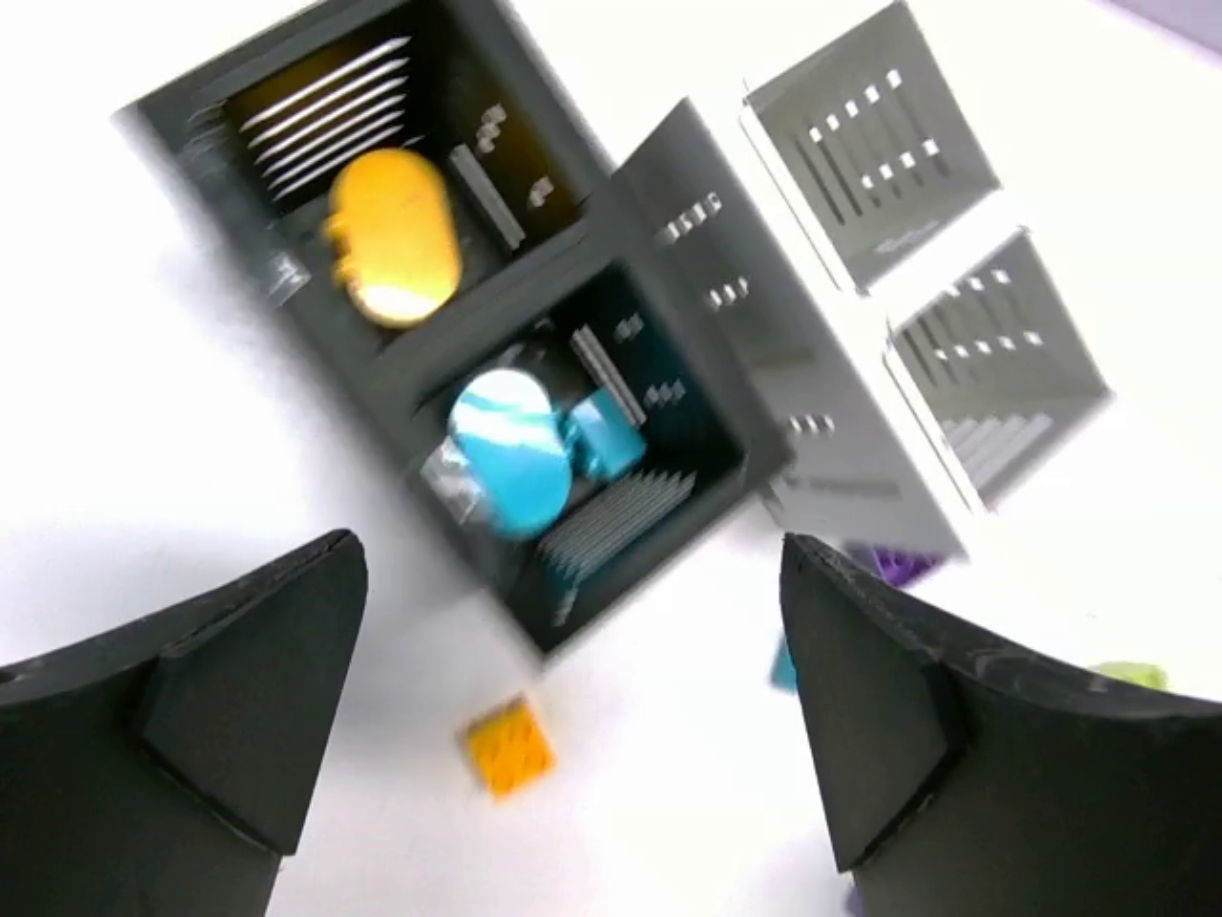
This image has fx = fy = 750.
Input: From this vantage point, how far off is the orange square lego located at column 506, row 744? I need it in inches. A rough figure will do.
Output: About 13 inches from the camera.
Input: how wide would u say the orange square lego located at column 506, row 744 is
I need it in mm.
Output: It measures about 31 millimetres.
